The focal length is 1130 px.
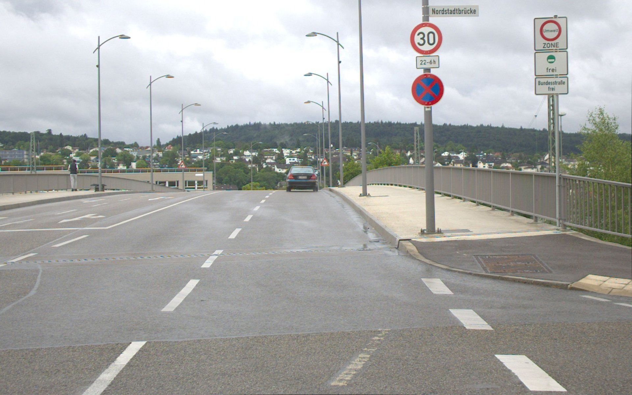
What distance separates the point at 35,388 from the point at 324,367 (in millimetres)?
2204

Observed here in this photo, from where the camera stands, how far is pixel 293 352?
9.60 m

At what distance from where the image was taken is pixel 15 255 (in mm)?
19257

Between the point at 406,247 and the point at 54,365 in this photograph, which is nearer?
the point at 54,365

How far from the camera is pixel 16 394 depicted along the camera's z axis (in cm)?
779

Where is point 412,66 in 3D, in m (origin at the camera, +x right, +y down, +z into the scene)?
(1.76, -2.24, 20.07)

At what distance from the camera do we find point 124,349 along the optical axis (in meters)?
9.66

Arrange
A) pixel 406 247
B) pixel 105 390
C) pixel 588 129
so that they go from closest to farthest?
pixel 105 390 < pixel 406 247 < pixel 588 129

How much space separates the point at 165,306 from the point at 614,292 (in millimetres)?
5974

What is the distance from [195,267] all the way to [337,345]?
7142 millimetres

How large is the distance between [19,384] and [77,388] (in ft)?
1.58

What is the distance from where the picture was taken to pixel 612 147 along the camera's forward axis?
3873 centimetres

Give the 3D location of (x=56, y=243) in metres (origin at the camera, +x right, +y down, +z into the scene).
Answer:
(-4.96, 0.95, 21.72)

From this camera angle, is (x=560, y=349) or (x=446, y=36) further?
(x=446, y=36)

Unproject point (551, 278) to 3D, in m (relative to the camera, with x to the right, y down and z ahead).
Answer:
(3.27, 1.17, 15.49)

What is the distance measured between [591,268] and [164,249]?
25.4ft

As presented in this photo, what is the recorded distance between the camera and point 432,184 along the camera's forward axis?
42922 mm

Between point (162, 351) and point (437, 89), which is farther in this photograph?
point (437, 89)

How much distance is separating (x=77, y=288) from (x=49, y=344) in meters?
4.18

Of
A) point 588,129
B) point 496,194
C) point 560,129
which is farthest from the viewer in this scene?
point 560,129

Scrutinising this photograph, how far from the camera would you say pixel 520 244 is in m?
18.6

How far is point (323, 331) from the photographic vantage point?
35.5 feet

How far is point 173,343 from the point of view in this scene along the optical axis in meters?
9.94
